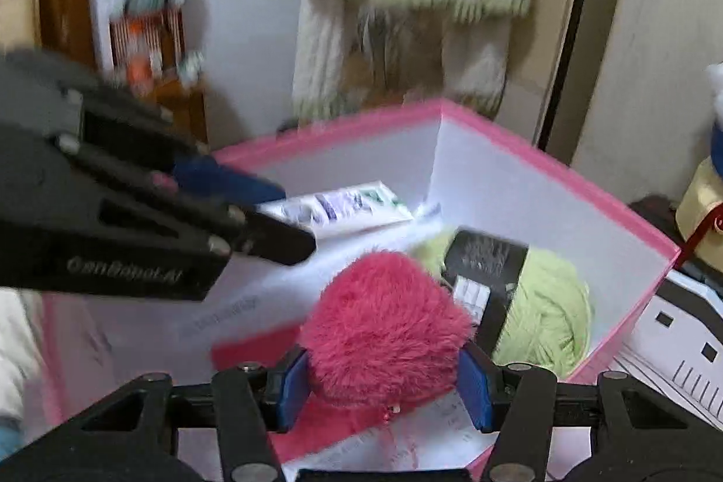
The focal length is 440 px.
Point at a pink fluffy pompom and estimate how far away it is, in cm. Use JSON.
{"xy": [383, 337], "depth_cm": 12.8}
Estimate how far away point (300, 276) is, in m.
0.312
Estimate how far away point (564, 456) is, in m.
0.224
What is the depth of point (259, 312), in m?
0.286
